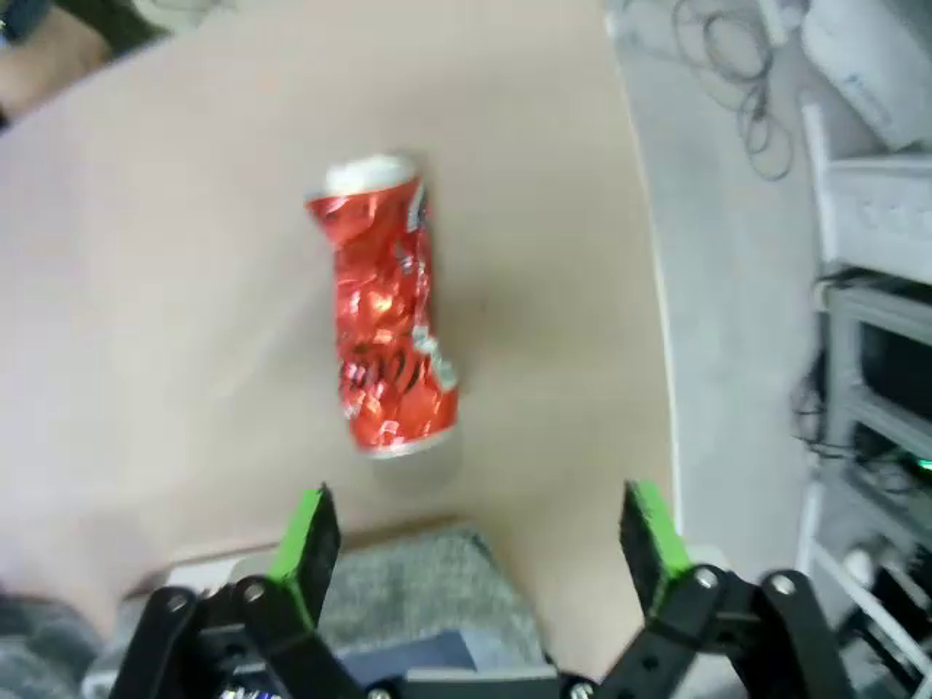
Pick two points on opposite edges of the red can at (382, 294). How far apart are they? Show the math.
Real size ≈ 12.8 cm
Opposite edges: (360, 161), (409, 452)
Size in the image = √((409 − 360)² + (452 − 161)²) = 295 px
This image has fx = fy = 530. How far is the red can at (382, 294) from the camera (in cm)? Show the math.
Distance from the camera = focal length × real size ÷ size in the image = 530 × 12.8 ÷ 295 = 23.0 cm
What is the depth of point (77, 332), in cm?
24.7
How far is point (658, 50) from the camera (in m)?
1.01
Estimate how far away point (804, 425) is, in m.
1.30
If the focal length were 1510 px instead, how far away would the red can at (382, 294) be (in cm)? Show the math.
Distance from the camera = focal length × real size ÷ size in the image = 1510 × 12.8 ÷ 295 = 65.5 cm
